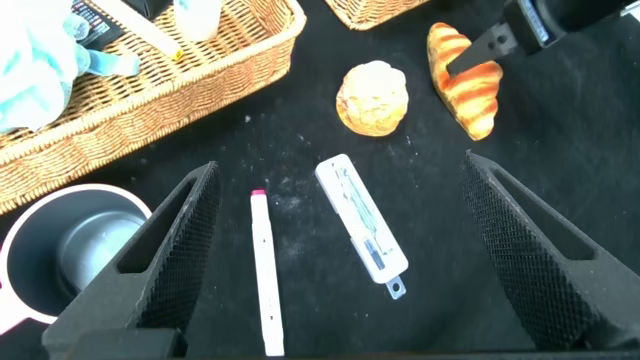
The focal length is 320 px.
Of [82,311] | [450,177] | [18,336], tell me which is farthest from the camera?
[450,177]

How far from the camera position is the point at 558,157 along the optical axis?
16.30 inches

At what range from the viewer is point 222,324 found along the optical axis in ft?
0.846

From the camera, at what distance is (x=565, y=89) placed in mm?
461

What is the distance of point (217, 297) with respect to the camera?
263 millimetres

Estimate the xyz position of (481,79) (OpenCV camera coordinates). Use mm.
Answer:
(190, -113, 364)

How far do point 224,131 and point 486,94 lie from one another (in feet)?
0.965

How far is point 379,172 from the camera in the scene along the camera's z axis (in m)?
0.340

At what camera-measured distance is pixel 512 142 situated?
1.320ft

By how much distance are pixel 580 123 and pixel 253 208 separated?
46.6 centimetres

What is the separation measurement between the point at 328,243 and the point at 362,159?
9.7 centimetres

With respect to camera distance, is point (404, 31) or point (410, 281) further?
point (404, 31)

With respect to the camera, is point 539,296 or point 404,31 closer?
point 539,296

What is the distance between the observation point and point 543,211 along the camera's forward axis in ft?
0.281

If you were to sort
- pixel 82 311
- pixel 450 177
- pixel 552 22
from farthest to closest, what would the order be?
pixel 450 177
pixel 552 22
pixel 82 311

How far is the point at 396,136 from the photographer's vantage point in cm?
36.0

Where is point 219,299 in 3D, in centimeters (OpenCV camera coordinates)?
(-7.7, 9.9, 26.3)

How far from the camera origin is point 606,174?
426 millimetres

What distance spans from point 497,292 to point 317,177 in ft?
0.717

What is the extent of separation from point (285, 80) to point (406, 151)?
0.154 meters

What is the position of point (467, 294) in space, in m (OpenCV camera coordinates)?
(0.153, 0.115, 0.319)

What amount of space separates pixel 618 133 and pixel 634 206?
0.360 feet

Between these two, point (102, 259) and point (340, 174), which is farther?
point (340, 174)
